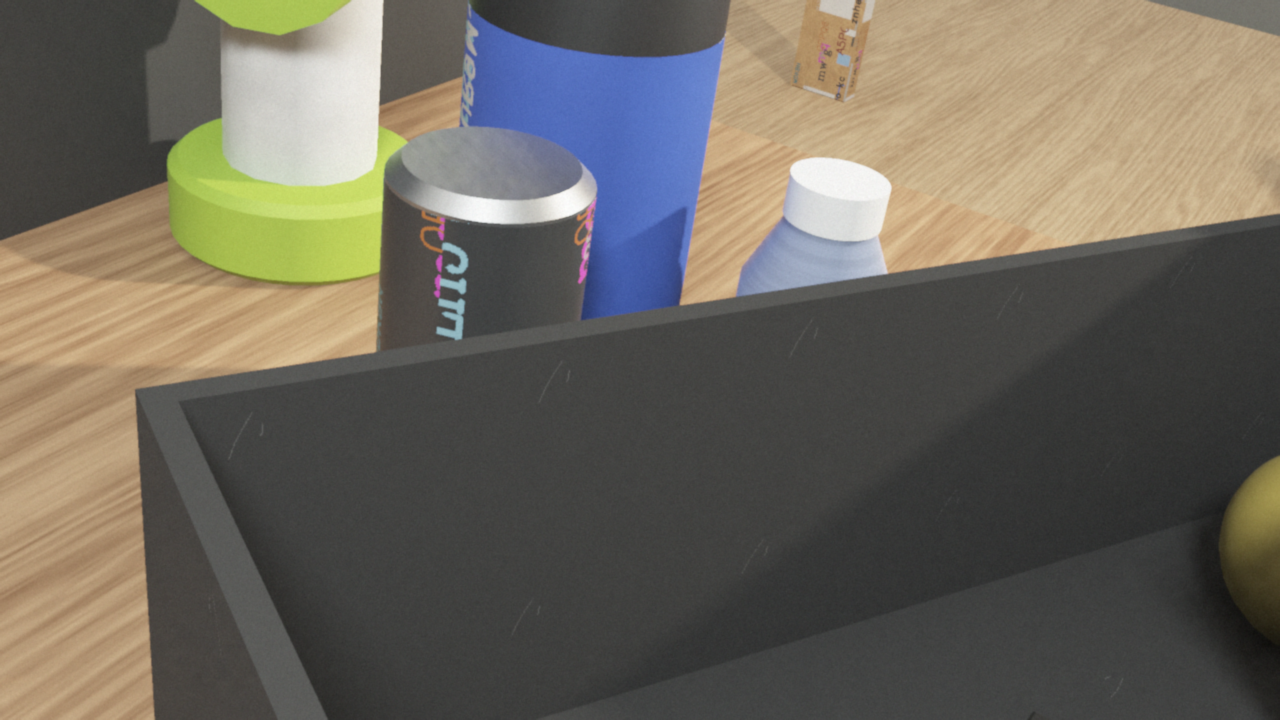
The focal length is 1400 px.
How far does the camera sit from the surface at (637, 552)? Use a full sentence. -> From the viewpoint of this photo, the surface at (637, 552) is 35.2 cm away.
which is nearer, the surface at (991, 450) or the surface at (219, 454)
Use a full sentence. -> Looking at the surface at (991, 450) and the surface at (219, 454), what sits nearer the lens is the surface at (219, 454).
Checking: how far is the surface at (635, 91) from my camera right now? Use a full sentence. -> The camera is separated from the surface at (635, 91) by 38.5 cm.
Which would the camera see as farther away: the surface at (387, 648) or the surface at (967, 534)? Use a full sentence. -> When the surface at (387, 648) and the surface at (967, 534) are compared by camera distance, the farther is the surface at (967, 534).
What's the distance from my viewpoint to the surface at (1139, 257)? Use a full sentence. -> The depth of the surface at (1139, 257) is 39.3 cm.
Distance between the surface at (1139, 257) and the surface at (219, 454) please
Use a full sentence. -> A straight line from the surface at (1139, 257) to the surface at (219, 454) would be 25.7 cm long.
